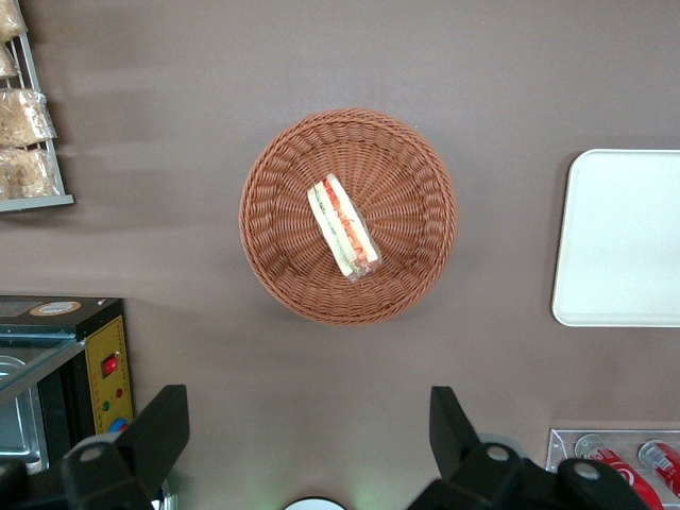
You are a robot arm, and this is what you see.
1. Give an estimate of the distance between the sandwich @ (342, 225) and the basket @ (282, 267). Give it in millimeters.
134 millimeters.
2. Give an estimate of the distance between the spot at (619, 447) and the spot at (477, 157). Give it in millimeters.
542 millimeters.
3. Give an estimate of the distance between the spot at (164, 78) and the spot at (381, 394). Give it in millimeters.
578 millimeters.
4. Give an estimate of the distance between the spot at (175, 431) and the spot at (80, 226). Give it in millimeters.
599 millimeters.
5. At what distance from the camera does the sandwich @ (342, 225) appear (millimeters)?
518 millimeters.
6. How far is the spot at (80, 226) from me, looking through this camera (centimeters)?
62 centimeters.
